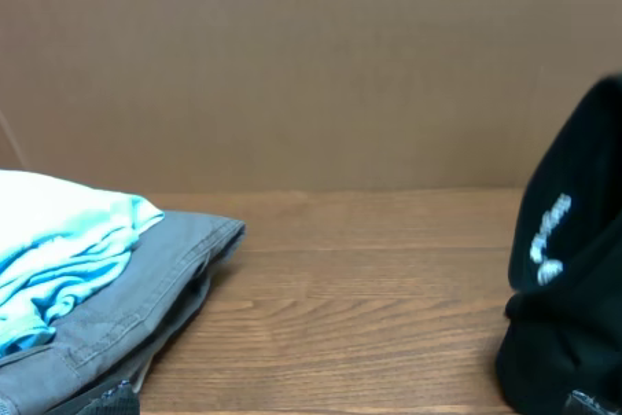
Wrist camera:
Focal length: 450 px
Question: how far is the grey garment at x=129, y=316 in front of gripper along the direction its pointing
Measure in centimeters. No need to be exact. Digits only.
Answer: 17

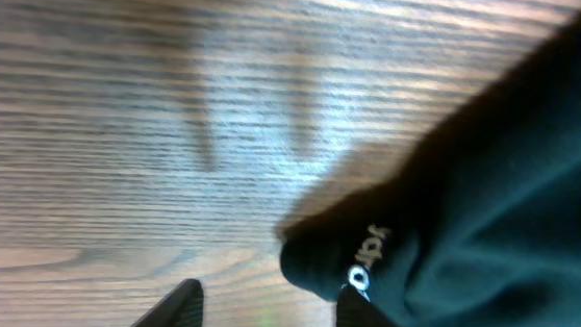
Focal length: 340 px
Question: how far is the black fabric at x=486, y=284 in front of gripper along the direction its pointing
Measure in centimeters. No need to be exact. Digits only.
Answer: 3

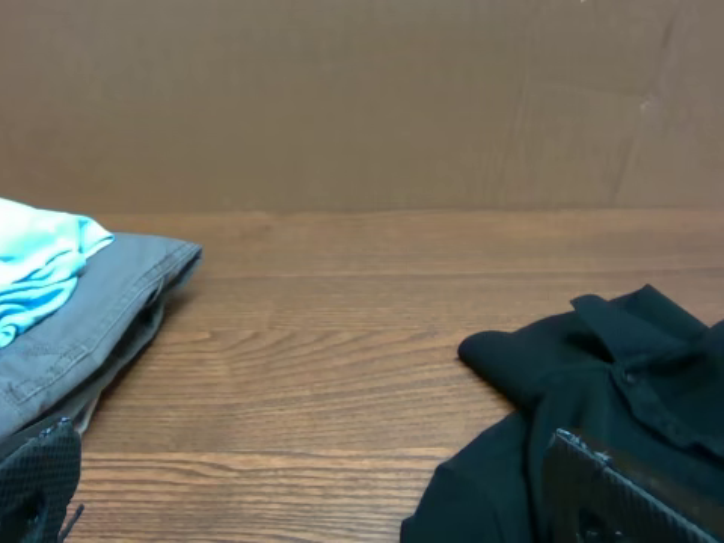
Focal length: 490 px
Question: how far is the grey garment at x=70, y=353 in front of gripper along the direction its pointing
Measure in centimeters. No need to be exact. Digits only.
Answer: 17

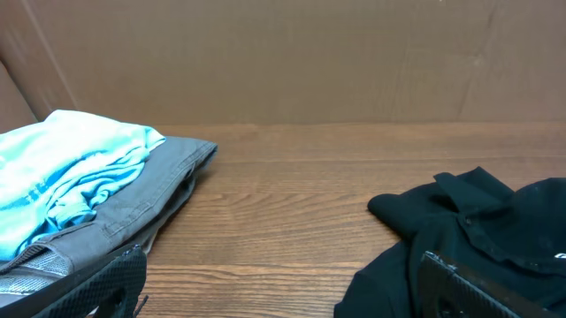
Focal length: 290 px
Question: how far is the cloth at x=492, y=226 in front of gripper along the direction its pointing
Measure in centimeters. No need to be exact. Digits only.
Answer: 18

